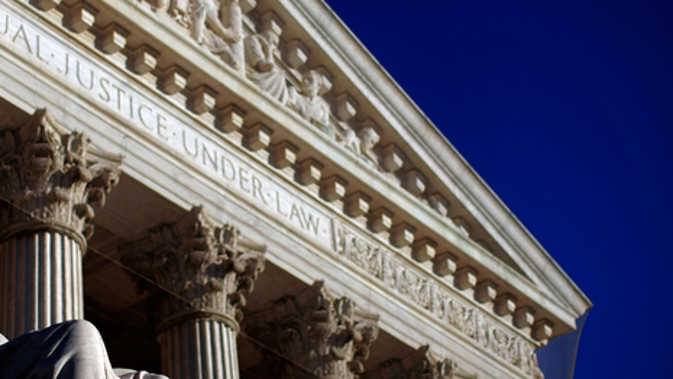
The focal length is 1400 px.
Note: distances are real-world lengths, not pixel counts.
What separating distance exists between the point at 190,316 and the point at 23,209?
3123 mm

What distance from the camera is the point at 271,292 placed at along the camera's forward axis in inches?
812

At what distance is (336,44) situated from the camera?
78.7ft

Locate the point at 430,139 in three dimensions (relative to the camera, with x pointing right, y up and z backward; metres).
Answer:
(1.70, 0.91, -25.45)

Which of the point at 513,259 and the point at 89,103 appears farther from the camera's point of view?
the point at 513,259

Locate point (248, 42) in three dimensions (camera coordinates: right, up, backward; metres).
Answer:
(-1.40, 2.34, -22.16)

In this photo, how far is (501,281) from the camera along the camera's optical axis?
26.1 meters

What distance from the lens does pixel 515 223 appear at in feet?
88.8

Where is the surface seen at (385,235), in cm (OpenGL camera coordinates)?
(81, -75, -2327)

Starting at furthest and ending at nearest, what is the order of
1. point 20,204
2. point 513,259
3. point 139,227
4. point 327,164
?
point 513,259 → point 327,164 → point 139,227 → point 20,204

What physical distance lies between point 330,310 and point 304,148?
103 inches

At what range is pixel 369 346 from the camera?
21530 mm

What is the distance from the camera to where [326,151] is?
21.9 metres

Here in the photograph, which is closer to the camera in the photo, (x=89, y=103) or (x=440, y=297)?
(x=89, y=103)

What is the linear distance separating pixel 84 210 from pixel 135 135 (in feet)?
6.37

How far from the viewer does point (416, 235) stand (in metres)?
24.1

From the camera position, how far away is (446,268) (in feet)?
81.5

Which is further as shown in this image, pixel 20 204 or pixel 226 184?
pixel 226 184

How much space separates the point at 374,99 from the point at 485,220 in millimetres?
3713

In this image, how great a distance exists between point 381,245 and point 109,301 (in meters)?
4.99

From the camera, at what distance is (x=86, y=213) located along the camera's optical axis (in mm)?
16455

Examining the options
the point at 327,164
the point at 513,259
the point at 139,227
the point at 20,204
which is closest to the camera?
the point at 20,204

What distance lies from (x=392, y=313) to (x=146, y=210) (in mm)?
5537
